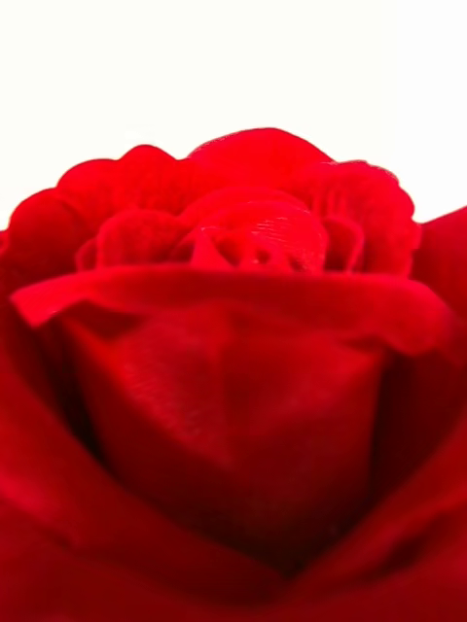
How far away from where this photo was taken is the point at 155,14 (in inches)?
7.10

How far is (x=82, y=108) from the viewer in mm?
192

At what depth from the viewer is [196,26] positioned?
0.590ft

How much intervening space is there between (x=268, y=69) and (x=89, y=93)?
8.9 centimetres

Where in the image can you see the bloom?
(233, 369)

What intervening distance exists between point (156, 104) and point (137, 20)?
3.8cm

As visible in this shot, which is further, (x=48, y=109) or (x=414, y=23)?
(x=48, y=109)

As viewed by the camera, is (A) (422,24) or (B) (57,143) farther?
(B) (57,143)

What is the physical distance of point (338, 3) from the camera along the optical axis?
173 mm

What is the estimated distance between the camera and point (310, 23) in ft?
0.57

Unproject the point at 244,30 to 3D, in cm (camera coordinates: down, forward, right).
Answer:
(-13.3, 17.8, 0.8)

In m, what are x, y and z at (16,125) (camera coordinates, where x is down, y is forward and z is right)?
(-0.097, 0.197, -0.111)

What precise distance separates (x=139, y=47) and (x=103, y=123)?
0.04 metres

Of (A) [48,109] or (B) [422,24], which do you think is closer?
(B) [422,24]

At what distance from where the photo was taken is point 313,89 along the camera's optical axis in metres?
0.18

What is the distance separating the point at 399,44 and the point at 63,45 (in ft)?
0.53

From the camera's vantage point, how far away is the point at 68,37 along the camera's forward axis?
186mm

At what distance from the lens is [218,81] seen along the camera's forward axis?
0.18 m
